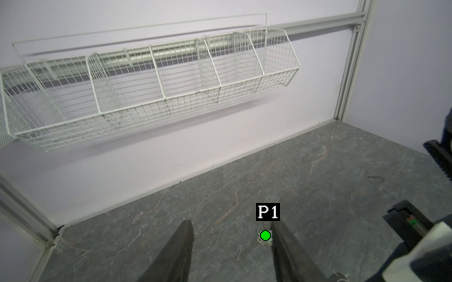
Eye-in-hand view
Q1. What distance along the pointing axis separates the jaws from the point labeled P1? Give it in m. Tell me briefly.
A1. Still 0.175 m.

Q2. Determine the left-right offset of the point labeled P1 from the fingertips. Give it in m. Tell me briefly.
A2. Roughly 0.088 m right.

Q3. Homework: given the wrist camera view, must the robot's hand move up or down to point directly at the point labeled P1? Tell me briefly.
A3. In the picture, down.

